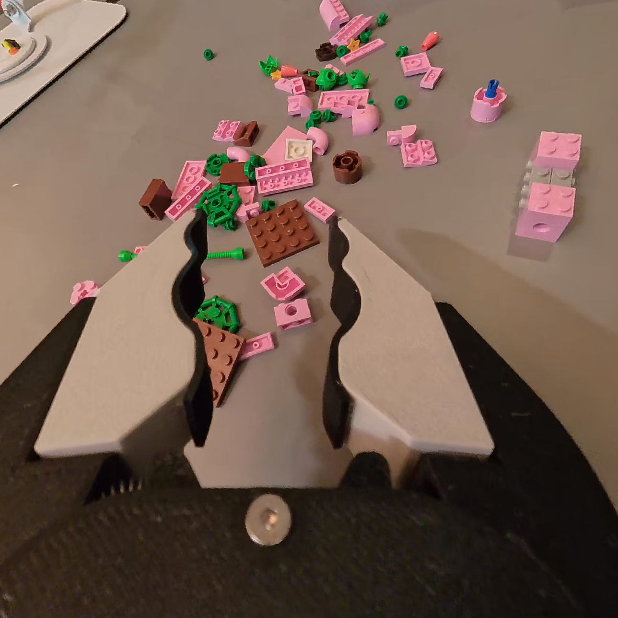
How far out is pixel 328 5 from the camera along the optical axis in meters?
0.275

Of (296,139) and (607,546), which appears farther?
(296,139)

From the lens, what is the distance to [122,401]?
2.74 inches

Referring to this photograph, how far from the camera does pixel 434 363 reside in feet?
0.269

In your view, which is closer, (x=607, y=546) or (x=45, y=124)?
(x=607, y=546)

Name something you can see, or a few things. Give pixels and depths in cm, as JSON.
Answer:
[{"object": "brown plate", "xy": [281, 230], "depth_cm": 20.5}]

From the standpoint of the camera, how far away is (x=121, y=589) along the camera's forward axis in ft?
0.155

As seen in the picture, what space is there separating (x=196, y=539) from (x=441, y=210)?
7.30 inches

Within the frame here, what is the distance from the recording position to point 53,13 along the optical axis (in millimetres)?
369

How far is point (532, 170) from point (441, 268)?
0.209ft

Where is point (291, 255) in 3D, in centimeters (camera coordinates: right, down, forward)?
(-1.0, -3.0, 20.1)

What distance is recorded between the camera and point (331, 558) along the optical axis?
52 millimetres

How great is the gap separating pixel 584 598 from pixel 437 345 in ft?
0.135

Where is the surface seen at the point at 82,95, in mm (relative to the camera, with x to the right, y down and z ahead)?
(-199, -189, 299)

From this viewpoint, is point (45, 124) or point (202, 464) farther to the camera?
point (45, 124)

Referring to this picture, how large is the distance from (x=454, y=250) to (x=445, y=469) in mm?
142

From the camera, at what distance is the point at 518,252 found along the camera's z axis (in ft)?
0.602

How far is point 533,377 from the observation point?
163mm
